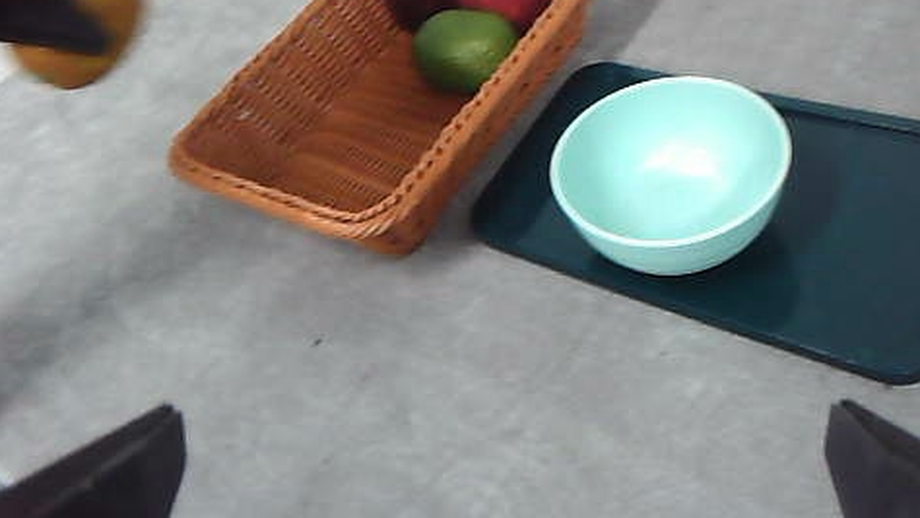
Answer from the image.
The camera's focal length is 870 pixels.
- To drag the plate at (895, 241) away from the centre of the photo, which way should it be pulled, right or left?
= right
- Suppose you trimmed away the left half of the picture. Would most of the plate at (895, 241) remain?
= yes
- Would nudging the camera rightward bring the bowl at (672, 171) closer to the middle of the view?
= yes
